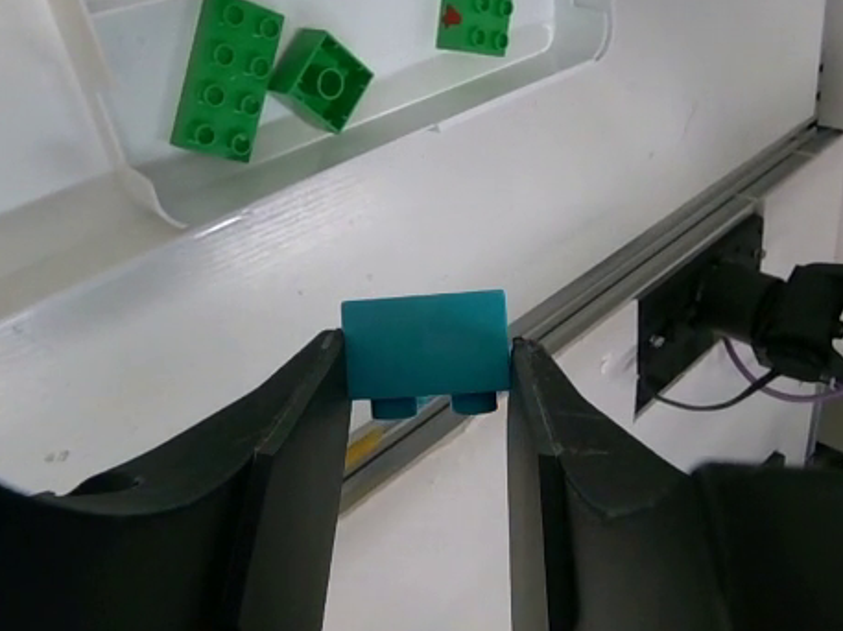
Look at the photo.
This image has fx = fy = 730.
Tell me the width of the green lego at pixel [237, 34] in the real world. [millimeters]
Approximately 31 mm

From where this photo was taken, how far away is the green brick at pixel [320, 78]? [millimeters]
Approximately 304 mm

What width must the gripper clear to close on the green brick at pixel [320, 78]? [millimeters]
Approximately 36 mm

Identify the one closer to the camera: the cyan lego at pixel [425, 345] or the green lego at pixel [237, 34].
The cyan lego

So how long's the green lego at pixel [237, 34]? [millimeters]
Approximately 62 mm

